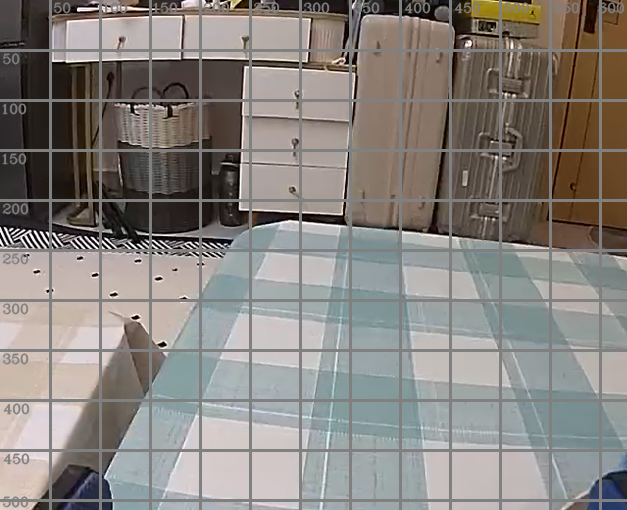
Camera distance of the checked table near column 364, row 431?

45.7 centimetres

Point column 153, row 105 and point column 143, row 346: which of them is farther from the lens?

Point column 153, row 105

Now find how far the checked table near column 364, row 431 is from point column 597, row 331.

37.8 centimetres

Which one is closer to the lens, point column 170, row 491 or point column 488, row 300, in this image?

Point column 170, row 491

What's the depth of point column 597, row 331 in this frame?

65.9 centimetres

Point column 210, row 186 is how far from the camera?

248.5 centimetres

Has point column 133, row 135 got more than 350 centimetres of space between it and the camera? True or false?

False

